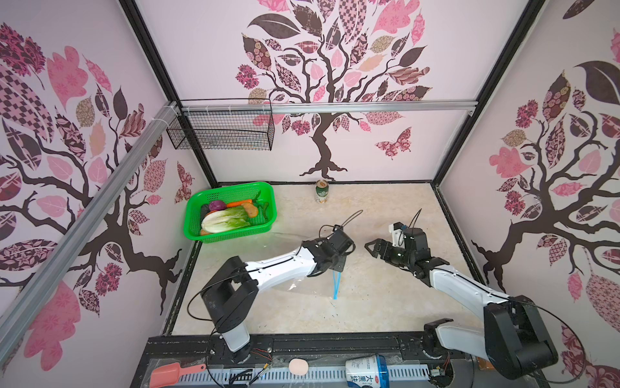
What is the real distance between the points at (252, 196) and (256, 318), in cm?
55.3
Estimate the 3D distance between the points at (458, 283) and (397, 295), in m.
0.37
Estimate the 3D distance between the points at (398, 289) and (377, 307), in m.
0.11
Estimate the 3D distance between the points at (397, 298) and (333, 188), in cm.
60.1
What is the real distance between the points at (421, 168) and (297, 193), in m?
0.67
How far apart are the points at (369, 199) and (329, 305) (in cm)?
55.6
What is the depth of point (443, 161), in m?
1.17
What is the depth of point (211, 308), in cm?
46.4
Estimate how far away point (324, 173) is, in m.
1.24
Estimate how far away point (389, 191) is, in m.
1.20
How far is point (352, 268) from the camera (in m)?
0.94
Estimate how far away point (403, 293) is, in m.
0.88
